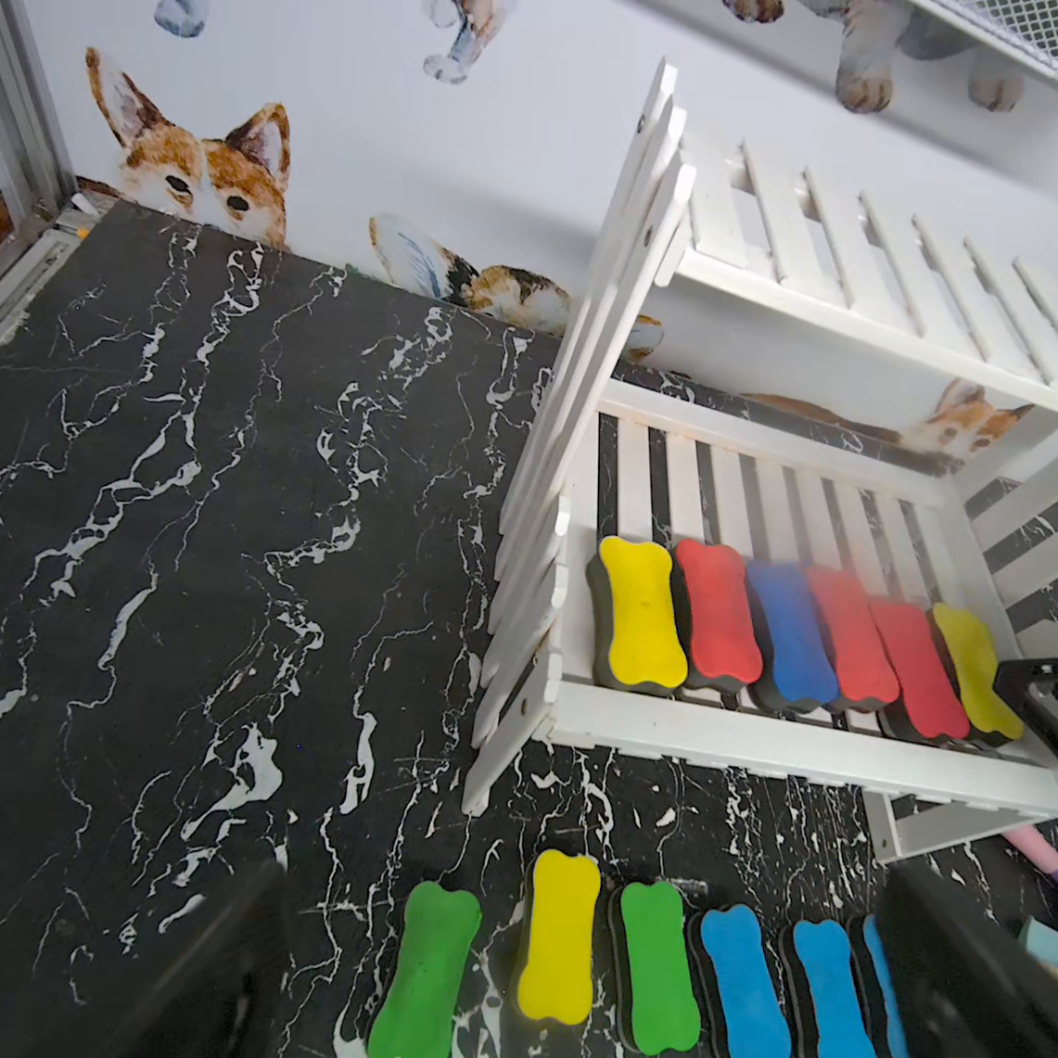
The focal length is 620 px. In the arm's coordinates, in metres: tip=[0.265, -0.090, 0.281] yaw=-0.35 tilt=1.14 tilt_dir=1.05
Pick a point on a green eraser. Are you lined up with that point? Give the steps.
Green eraser: pixel (414, 1026)
Where the gripper would land if lowered straight down: (401, 990)
Offset right in the image ≈ 0.008 m
Offset up in the image ≈ -0.012 m
Image right, in the arm's axes = (cos(yaw), sin(yaw)) = (cos(-0.35), sin(-0.35)) = (0.939, -0.343)
Image up, in the arm's axes = (-sin(yaw), cos(yaw)) = (0.343, 0.939)
Move = offset right · image right + offset up · image up = 0.008 · (0.939, -0.343) + (-0.012) · (0.343, 0.939) = (0.003, -0.014) m
New position = tip + move = (0.265, -0.090) + (0.003, -0.014) = (0.268, -0.104) m
Length of the move = √(0.003² + (-0.014)²) = 0.014 m
Lined up (within 0.02 m)? 0.014 < 0.02, so yes
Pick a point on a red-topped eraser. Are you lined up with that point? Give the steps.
Red-topped eraser: pixel (711, 566)
Where the gripper would land if lowered straight down: (401, 990)
Offset right in the image ≈ 0.109 m
Offset up in the image ≈ 0.160 m
Image right, in the arm's axes = (cos(yaw), sin(yaw)) = (cos(-0.35), sin(-0.35)) = (0.939, -0.343)
Image up, in the arm's axes = (-sin(yaw), cos(yaw)) = (0.343, 0.939)
Move = offset right · image right + offset up · image up = 0.109 · (0.939, -0.343) + 0.160 · (0.343, 0.939) = (0.157, 0.113) m
New position = tip + move = (0.265, -0.090) + (0.157, 0.113) = (0.422, 0.023) m
Length of the move = √(0.157² + 0.113²) = 0.193 m
Lined up (within 0.02 m)? 0.193 ≥ 0.02, so no
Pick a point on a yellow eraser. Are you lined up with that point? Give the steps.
Yellow eraser: pixel (556, 990)
Where the gripper would land if lowered straight down: (401, 990)
Offset right in the image ≈ 0.076 m
Offset up in the image ≈ 0.001 m
Image right, in the arm's axes = (cos(yaw), sin(yaw)) = (cos(-0.35), sin(-0.35)) = (0.939, -0.343)
Image up, in the arm's axes = (-sin(yaw), cos(yaw)) = (0.343, 0.939)
Move = offset right · image right + offset up · image up = 0.076 · (0.939, -0.343) + 0.001 · (0.343, 0.939) = (0.072, -0.025) m
New position = tip + move = (0.265, -0.090) + (0.072, -0.025) = (0.337, -0.115) m
Length of the move = √(0.072² + (-0.025)²) = 0.076 m
Lined up (within 0.02 m)? 0.076 ≥ 0.02, so no
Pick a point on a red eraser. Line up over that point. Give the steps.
Red eraser: pixel (934, 708)
Where the gripper would land if lowered straight down: (401, 990)
Offset right in the image ≈ 0.225 m
Offset up in the image ≈ 0.104 m
Image right, in the arm's axes = (cos(yaw), sin(yaw)) = (cos(-0.35), sin(-0.35)) = (0.939, -0.343)
Image up, in the arm's axes = (-sin(yaw), cos(yaw)) = (0.343, 0.939)
Move = offset right · image right + offset up · image up = 0.225 · (0.939, -0.343) + 0.104 · (0.343, 0.939) = (0.247, 0.020) m
New position = tip + move = (0.265, -0.090) + (0.247, 0.020) = (0.512, -0.070) m
Length of the move = √(0.247² + 0.020²) = 0.248 m
Already lined up (within 0.02 m)? 0.248 ≥ 0.02, so no
